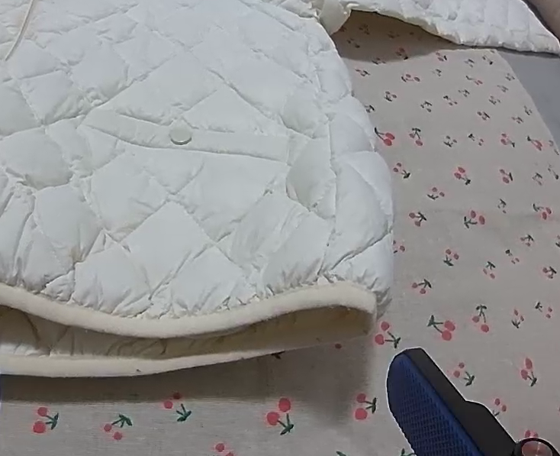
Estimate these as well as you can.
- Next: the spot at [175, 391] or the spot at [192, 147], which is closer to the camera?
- Should be the spot at [175, 391].
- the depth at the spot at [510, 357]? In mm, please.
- 258 mm from the camera.
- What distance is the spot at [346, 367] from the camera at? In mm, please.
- About 241 mm from the camera.
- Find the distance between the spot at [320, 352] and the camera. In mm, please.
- The spot at [320, 352] sits about 242 mm away.
